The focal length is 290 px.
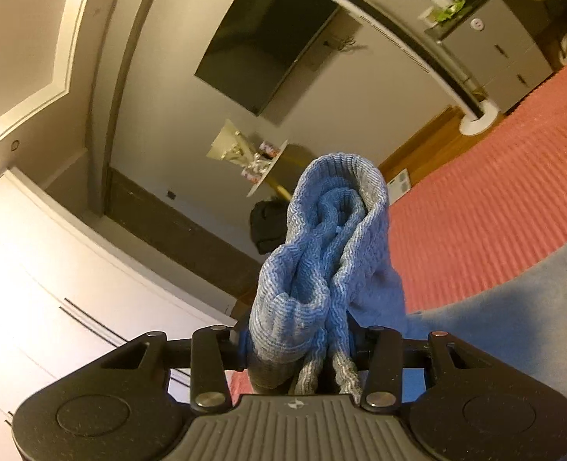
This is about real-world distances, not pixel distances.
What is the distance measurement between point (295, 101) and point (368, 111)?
477mm

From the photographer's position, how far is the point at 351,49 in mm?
1461

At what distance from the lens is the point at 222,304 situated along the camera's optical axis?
333.2cm

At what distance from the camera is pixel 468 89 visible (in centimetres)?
120.2

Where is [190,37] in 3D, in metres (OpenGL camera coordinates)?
(-0.650, 1.332, -1.613)

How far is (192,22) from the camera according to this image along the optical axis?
1.528 metres

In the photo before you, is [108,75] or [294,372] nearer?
[294,372]

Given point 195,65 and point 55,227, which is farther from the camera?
point 195,65

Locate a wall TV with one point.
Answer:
[266,42]

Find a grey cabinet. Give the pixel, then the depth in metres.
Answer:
(499, 46), 0.812 metres

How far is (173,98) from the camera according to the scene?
1.971 meters

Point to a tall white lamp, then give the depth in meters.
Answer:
(421,57), 1.139 meters

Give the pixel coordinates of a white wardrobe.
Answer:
(40,294)

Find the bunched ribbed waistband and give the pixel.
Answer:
[332,252]

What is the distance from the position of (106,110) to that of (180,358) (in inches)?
111.76

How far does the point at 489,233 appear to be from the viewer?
0.345m

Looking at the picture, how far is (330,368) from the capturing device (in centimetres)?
9.4

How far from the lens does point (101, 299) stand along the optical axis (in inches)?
55.19

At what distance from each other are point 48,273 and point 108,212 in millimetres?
2130

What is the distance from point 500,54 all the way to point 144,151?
8.864 feet

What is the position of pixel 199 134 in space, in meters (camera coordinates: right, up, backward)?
(-0.658, 0.758, -2.137)

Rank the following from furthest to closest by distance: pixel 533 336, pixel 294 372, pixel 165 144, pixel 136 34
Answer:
pixel 165 144 > pixel 136 34 > pixel 533 336 > pixel 294 372
